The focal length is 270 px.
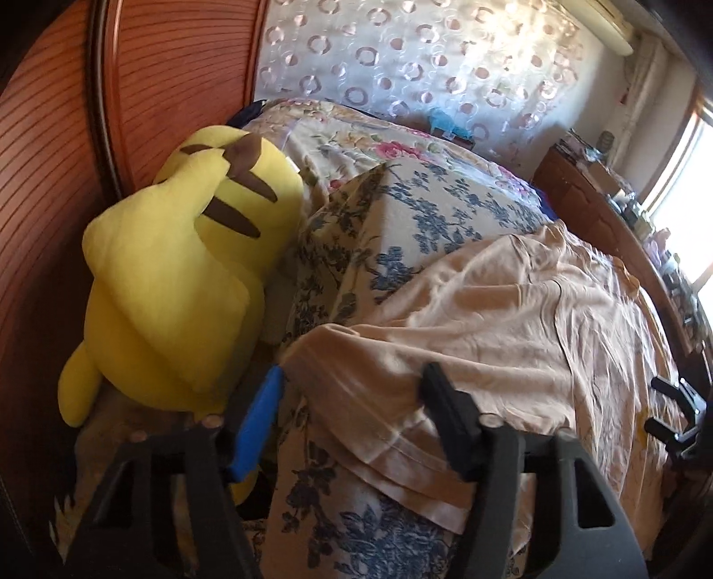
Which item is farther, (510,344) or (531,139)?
(531,139)

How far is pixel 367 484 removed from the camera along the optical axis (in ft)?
0.303

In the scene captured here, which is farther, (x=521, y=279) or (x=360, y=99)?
(x=360, y=99)

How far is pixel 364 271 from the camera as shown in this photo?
16.5 centimetres

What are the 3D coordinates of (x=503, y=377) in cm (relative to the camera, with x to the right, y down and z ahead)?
(8.3, 4.5, 13.2)

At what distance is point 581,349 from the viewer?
0.170 metres

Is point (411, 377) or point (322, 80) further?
point (322, 80)

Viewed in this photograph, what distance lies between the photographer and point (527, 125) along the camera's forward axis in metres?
1.448

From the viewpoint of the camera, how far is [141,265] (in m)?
0.164

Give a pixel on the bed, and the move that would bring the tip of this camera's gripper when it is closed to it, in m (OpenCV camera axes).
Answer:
[446, 209], offset (0.080, -0.110, 0.090)

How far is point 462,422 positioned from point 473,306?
0.334ft

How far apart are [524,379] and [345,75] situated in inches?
77.84

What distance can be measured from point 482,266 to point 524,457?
0.139 metres

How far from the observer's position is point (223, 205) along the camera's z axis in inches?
10.78

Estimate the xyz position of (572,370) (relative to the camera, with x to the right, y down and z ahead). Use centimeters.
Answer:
(16.3, 5.6, 15.1)

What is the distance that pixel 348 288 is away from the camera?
0.166m

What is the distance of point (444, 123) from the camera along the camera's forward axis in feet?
5.042

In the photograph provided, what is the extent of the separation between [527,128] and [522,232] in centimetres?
205.6
